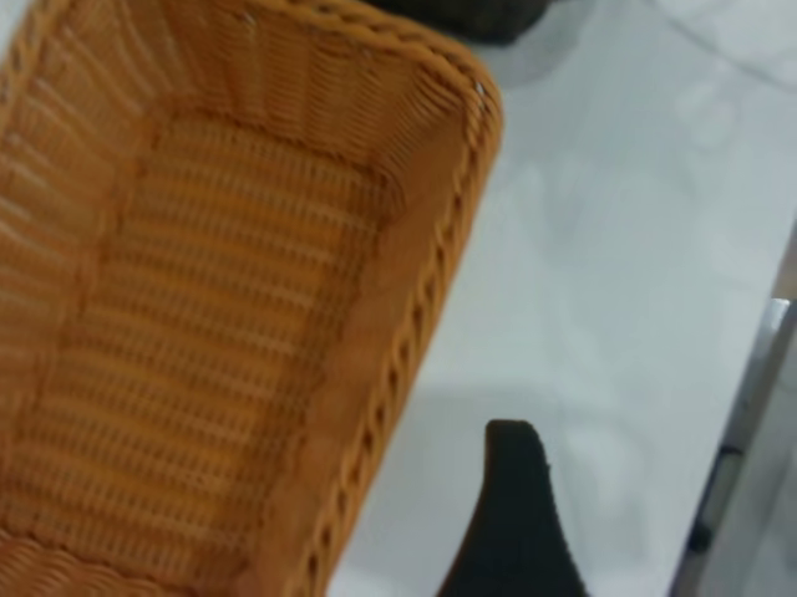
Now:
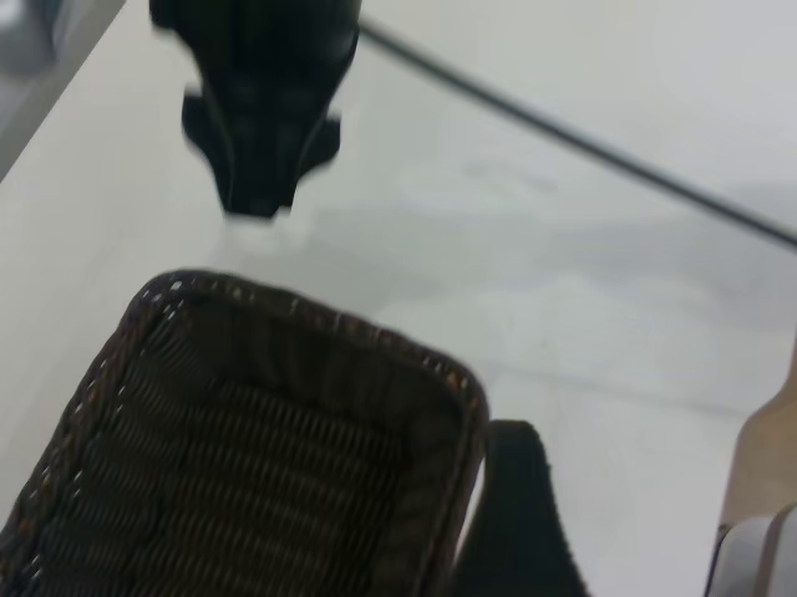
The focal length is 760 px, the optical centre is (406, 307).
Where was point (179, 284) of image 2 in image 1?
out of view
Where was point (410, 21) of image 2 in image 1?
out of view
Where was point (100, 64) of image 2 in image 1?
out of view
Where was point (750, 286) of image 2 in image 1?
out of view
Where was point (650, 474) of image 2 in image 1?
[683, 208]
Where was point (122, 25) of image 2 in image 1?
out of view
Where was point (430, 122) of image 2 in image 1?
out of view
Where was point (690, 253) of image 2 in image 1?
out of view
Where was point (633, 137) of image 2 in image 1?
out of view
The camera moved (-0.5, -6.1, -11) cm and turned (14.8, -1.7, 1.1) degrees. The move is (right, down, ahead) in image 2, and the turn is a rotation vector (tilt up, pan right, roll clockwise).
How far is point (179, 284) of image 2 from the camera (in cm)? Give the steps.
Same point in image 1: out of view, so can't triangulate
Depth: about 42.5 cm
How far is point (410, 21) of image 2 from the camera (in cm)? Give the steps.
Same point in image 1: out of view, so can't triangulate
Depth: about 64.6 cm
